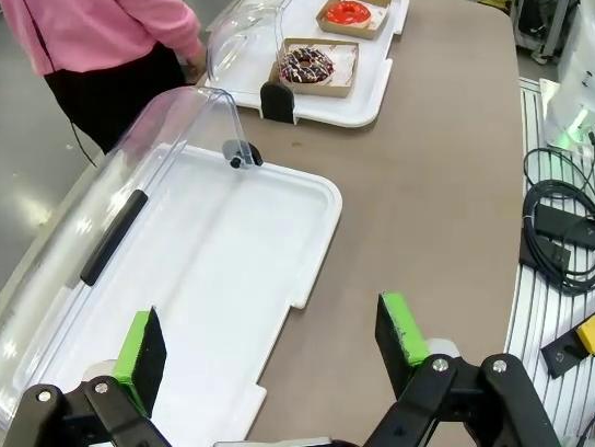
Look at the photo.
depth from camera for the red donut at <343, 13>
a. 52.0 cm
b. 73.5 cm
b
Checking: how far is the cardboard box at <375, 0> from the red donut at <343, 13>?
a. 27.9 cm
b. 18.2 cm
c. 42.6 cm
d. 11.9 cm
d
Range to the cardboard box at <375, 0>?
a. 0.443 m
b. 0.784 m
b
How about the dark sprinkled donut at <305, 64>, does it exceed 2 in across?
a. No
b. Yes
b
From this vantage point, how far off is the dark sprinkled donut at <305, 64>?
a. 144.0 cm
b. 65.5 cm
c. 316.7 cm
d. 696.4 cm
b
